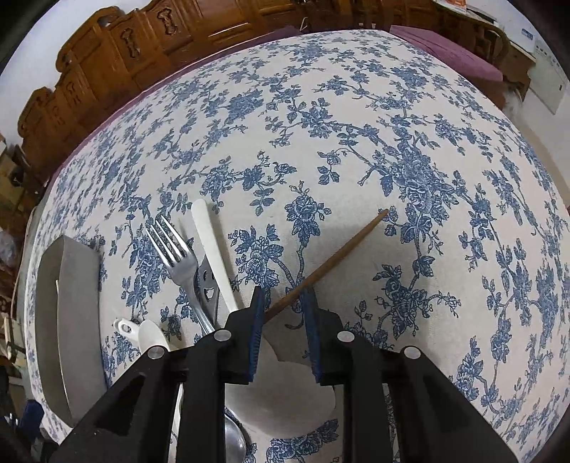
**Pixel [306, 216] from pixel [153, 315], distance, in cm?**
Straight line: 14.4 cm.

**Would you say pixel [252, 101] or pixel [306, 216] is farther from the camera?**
Pixel [252, 101] is further away.

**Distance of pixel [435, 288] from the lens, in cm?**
About 11.2 cm from the camera.

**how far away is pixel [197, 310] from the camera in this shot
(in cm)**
Estimated at 14.0 cm.

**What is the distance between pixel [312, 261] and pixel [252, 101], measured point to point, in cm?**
Best guess: 20.9 cm.

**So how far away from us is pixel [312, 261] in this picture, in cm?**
It's about 13.8 cm away.

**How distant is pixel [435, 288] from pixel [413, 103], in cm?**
20.0 cm or so.

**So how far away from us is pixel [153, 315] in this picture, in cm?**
Its depth is about 14.8 cm.

